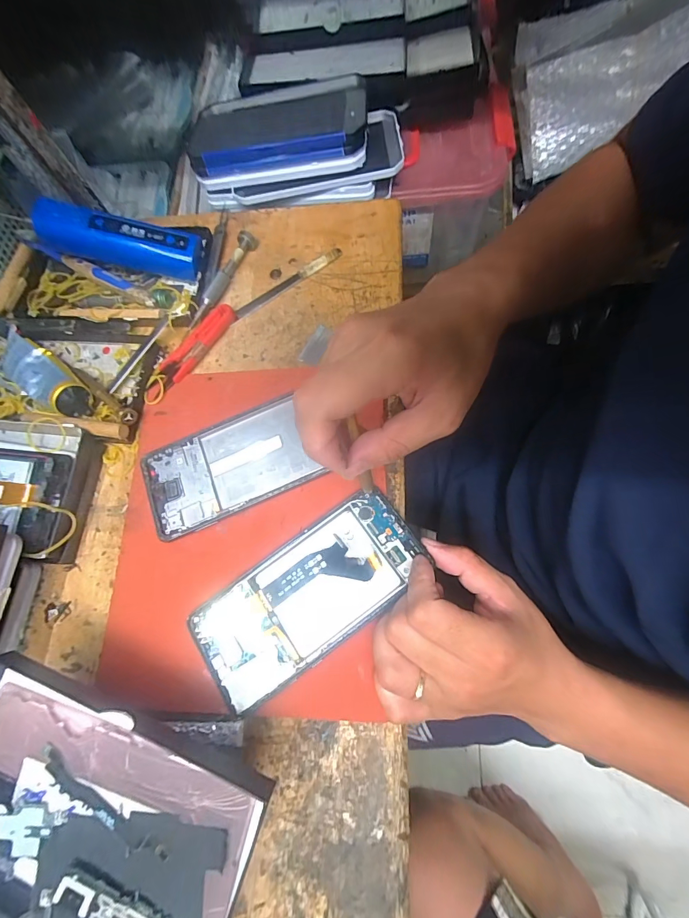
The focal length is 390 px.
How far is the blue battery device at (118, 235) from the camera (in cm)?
34.4
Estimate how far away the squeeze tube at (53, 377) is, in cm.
33.1
